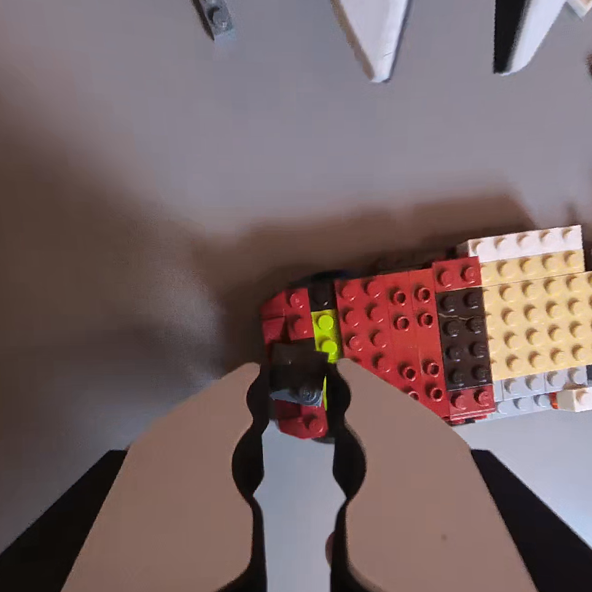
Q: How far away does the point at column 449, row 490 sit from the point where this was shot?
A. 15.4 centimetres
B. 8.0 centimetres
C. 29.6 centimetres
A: B
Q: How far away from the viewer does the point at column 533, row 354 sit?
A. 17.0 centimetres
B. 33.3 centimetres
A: A
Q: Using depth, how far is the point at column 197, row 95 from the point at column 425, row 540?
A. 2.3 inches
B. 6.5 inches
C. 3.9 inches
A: B
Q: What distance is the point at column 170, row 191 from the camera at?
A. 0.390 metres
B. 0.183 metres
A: B
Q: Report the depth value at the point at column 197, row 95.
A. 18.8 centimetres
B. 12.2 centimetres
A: A
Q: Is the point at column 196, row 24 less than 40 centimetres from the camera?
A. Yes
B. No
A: A
